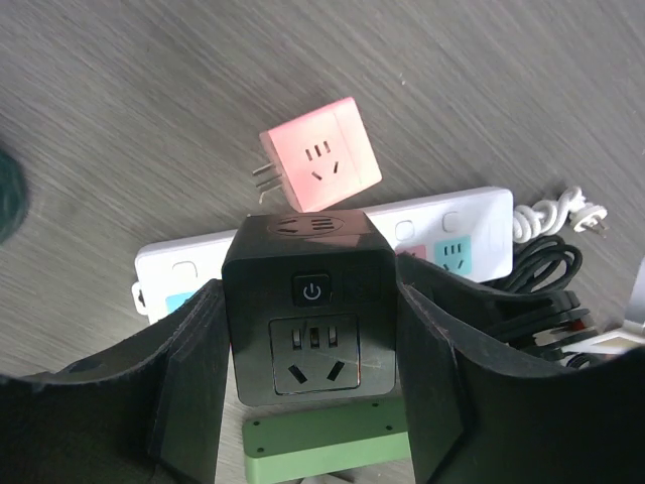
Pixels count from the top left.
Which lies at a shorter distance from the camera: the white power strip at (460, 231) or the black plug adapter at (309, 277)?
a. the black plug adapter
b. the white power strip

a. the black plug adapter

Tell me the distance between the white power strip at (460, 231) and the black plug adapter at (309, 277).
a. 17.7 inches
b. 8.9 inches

b. 8.9 inches

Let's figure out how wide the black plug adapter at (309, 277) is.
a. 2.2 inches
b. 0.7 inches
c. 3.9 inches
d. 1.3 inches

a. 2.2 inches

